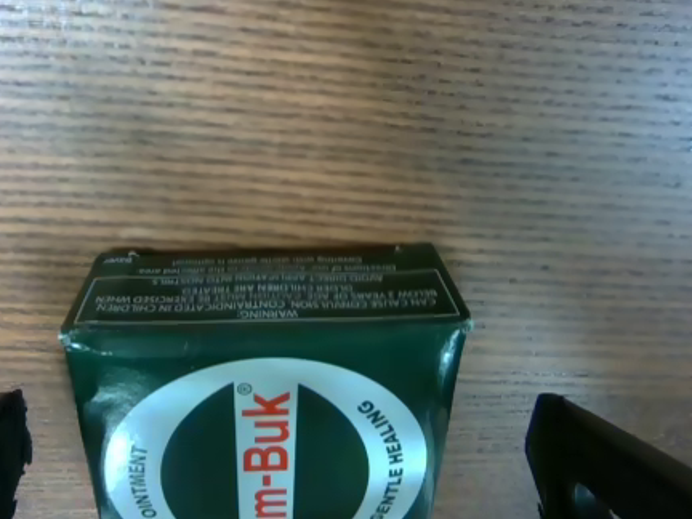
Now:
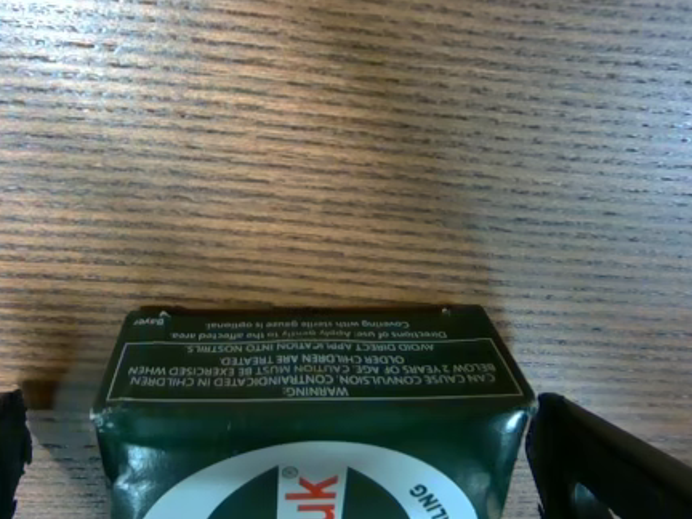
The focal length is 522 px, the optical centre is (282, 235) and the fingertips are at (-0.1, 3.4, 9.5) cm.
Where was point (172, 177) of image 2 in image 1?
[135, 121]
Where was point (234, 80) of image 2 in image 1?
[190, 27]
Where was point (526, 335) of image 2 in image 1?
[478, 274]
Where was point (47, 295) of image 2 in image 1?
[23, 239]
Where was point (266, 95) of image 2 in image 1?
[221, 41]
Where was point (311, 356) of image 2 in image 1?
[266, 285]
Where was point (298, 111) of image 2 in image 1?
[251, 56]
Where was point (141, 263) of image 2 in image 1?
[111, 206]
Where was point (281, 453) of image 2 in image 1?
[235, 370]
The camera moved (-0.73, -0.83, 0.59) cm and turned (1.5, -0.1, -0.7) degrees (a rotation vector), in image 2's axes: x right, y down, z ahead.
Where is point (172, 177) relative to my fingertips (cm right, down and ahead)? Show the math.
Same point in image 1: (135, 121)
Lens distortion: small
Without the rotation = (135, 121) rotated by (-1.5, 0.1, 0.7) degrees = (138, 134)
Parallax in y = 134 - 177 = -43 px
Pixels from centre = 134 - 235 = -101 px
Depth = (focal length × move down - pixels from centre × move ahead) / parallax = (522 × (-0.83) - (-101) × 0.59) / (-43) = (-433.26 - (-59.59)) / (-43) = -373.67 / (-43) = 8.7 cm
Right of the camera = (x - centre x) × depth / focal length = (172 - 282) × 8.7 / 522 = -1.8 cm
Down from the camera = (y - centre y) × depth / focal length = (177 - 235) × 8.7 / 522 = -1.0 cm
From the fingertips = (right, down, depth) - fingertips = (-1.8, -1.0, 8.7) - (-0.1, 3.4, 9.5) = (-1.7, -4.4, -0.8) cm
Between the fingers? no
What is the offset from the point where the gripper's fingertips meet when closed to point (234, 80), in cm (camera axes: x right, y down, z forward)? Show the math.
Same point in image 1: (190, 27)
Lens distortion: small
Without the rotation = (190, 27) rotated by (-1.5, 0.1, 0.7) degrees = (194, 42)
Parallax in x = 194 - 234 = -40 px
Pixels from centre = 194 - 282 = -88 px
Depth = (focal length × move right - pixels from centre × move ahead) / parallax = (522 × (-0.73) - (-88) × 0.59) / (-40) = (-381.06 - (-51.92)) / (-40) = -329.14 / (-40) = 8.2 cm
Right of the camera = (x - centre x) × depth / focal length = (234 - 282) × 8.2 / 522 = -0.8 cm
Down from the camera = (y - centre y) × depth / focal length = (80 - 235) × 8.2 / 522 = -2.4 cm
From the fingertips = (right, down, depth) - fingertips = (-0.8, -2.4, 8.2) - (-0.1, 3.4, 9.5) = (-0.7, -5.8, -1.3) cm
Between the fingers? no
